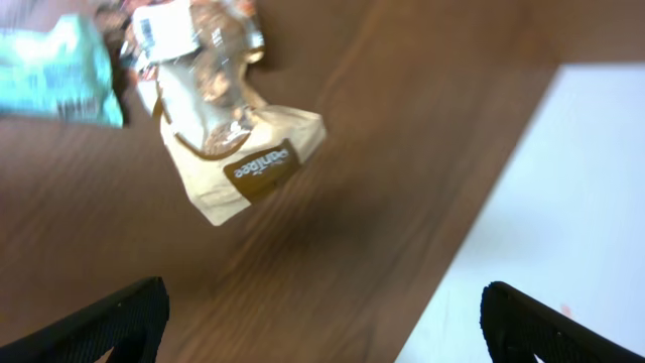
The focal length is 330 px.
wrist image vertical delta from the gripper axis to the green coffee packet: 48 millimeters up
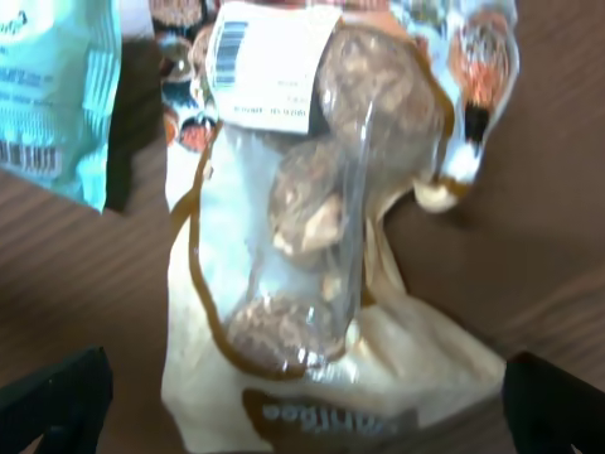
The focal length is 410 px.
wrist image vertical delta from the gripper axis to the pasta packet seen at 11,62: 63 millimeters up
